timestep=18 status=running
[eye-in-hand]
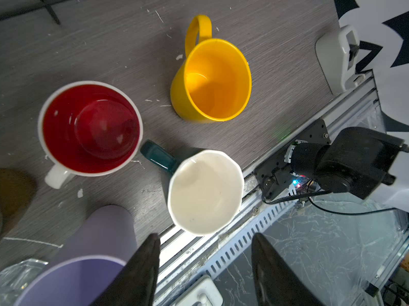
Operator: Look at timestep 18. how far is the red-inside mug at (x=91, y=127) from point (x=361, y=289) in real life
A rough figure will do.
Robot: About 76 cm.
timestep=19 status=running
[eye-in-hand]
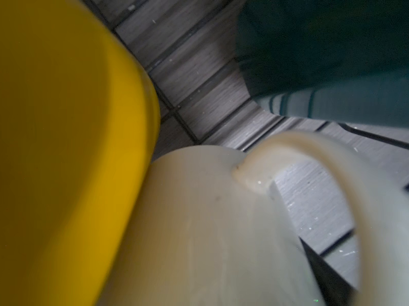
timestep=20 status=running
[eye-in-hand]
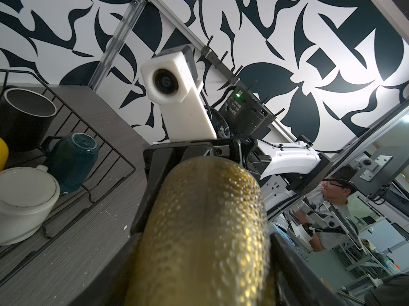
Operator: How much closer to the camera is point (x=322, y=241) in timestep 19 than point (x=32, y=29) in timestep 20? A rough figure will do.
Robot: 28 cm.
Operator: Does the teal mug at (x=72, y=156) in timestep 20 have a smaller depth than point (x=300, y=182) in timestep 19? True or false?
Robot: False.
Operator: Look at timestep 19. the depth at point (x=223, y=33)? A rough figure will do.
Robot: About 11 cm.
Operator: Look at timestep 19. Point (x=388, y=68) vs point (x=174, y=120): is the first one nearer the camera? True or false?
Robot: True.
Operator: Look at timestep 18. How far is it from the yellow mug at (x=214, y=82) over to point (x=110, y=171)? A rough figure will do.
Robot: About 19 cm.
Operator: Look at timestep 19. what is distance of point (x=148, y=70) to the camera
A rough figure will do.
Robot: About 11 cm.
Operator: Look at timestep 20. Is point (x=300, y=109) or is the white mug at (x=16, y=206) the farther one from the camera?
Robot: Point (x=300, y=109).
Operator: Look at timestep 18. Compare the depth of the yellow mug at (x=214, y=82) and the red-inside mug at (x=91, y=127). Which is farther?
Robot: The yellow mug.
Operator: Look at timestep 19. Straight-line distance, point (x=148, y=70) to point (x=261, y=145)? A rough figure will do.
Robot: About 9 cm.
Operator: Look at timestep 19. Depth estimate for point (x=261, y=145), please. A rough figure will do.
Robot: About 6 cm.
